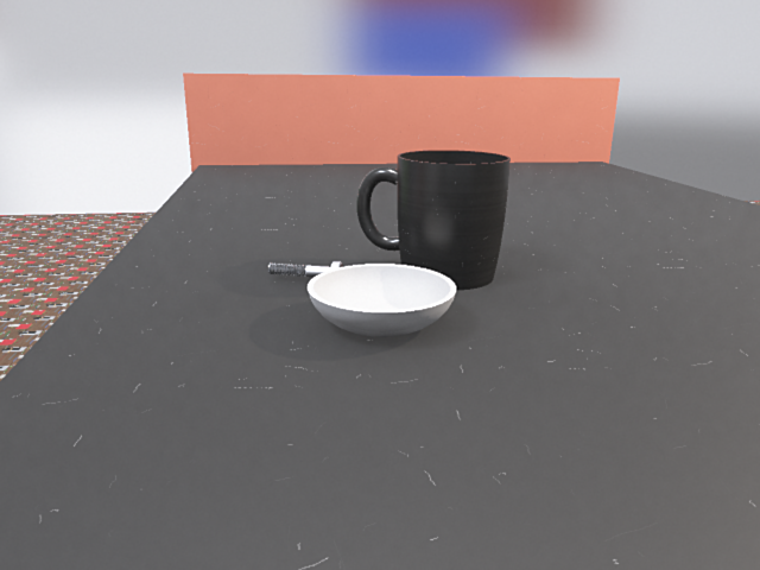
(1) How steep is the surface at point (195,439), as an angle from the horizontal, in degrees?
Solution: 0
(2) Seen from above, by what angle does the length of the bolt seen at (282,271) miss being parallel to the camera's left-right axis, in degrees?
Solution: 11
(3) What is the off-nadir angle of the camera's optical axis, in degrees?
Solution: 71
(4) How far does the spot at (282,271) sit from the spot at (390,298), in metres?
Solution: 0.086
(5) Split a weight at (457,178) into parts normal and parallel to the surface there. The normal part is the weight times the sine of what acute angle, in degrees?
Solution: 0
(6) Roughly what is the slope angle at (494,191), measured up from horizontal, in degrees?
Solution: 89
